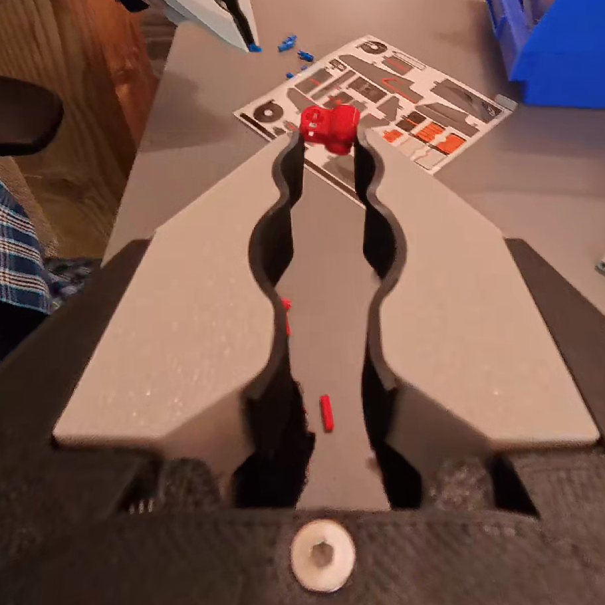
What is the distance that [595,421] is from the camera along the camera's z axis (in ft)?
0.225

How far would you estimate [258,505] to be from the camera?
25.6cm

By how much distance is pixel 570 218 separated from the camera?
335 millimetres

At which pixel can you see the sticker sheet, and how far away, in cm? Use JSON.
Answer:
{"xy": [423, 100], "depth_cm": 40.3}

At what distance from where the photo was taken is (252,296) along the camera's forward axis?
8.4cm

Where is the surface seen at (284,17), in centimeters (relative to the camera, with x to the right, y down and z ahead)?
(-1.7, -28.3, 48.0)

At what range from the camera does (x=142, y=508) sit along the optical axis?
69 millimetres

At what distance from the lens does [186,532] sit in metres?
0.058

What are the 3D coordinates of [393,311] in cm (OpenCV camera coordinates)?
(1.4, 0.0, 8.2)

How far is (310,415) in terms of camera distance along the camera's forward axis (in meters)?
0.275

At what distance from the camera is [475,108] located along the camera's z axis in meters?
0.395
